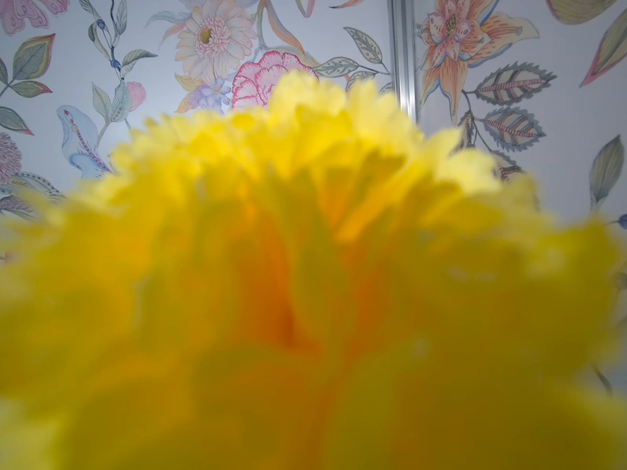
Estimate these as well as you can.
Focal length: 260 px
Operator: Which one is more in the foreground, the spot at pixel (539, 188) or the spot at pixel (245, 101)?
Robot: the spot at pixel (539, 188)
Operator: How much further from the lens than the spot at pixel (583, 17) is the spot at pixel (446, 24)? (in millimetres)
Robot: 166 millimeters
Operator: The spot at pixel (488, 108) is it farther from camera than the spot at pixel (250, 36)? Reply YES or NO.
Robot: NO
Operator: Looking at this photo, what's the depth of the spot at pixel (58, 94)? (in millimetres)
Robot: 449 millimeters
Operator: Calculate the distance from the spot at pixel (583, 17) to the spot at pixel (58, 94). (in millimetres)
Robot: 715 millimeters
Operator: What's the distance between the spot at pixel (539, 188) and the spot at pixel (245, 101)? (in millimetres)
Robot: 467 millimeters
